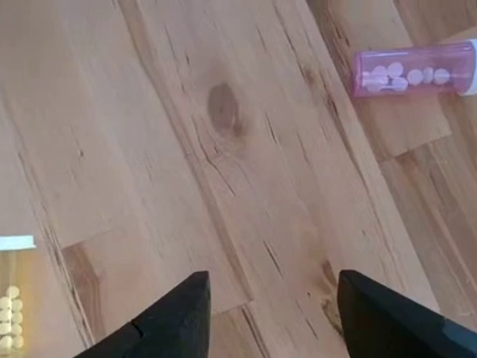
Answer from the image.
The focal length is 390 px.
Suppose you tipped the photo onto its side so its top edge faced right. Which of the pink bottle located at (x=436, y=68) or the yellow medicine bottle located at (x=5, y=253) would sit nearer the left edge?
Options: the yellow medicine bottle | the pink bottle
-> the yellow medicine bottle
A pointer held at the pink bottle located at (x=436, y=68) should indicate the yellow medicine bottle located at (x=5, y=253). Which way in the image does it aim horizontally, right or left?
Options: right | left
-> left
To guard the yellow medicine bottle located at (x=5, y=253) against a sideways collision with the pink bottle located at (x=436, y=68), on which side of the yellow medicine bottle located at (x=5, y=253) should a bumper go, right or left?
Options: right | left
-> right
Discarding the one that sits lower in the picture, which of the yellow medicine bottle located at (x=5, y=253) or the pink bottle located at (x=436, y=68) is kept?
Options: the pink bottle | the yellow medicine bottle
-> the pink bottle
